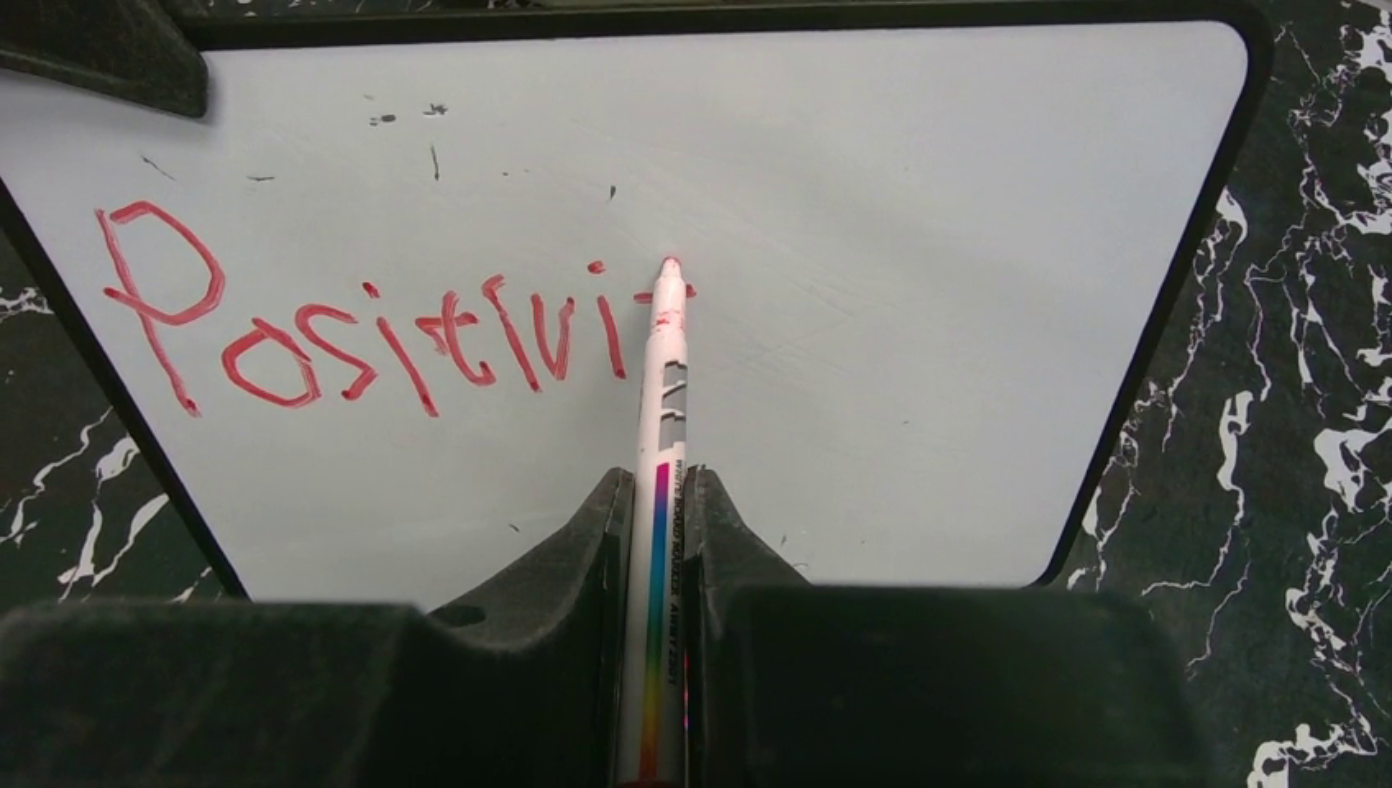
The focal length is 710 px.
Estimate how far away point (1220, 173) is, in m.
0.178
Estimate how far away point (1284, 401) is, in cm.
34.2
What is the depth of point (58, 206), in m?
0.163
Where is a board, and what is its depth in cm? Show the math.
Location: (355, 255)
Edge pixels: (75, 330), (1174, 288)
Size in pixels = √((1174 - 75)² + (330 - 288)²) = 1100 px
Actual size ≈ 29.4 cm
Distance from the camera = focal length × actual size / size in pixels = 710 × 29.4 / 1100 = 19.0 cm
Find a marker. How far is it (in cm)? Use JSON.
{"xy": [654, 606], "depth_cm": 11.5}
